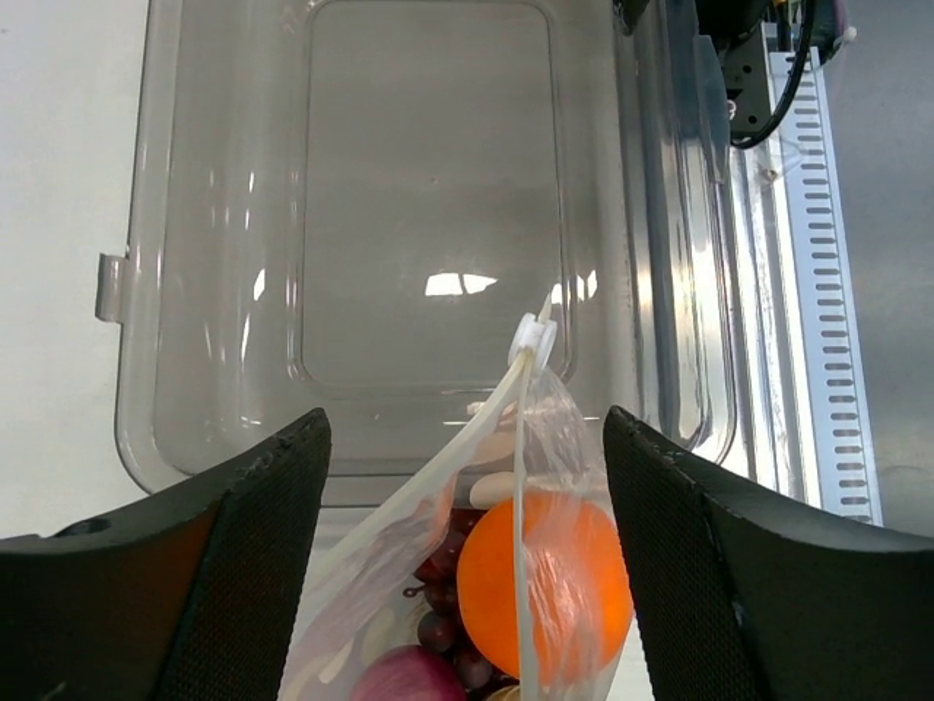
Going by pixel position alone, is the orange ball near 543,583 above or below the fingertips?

below

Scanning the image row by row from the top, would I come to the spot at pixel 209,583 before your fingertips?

no

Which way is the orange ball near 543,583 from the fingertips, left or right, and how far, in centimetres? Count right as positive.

2.9

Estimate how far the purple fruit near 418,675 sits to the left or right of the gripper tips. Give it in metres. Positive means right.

-0.023

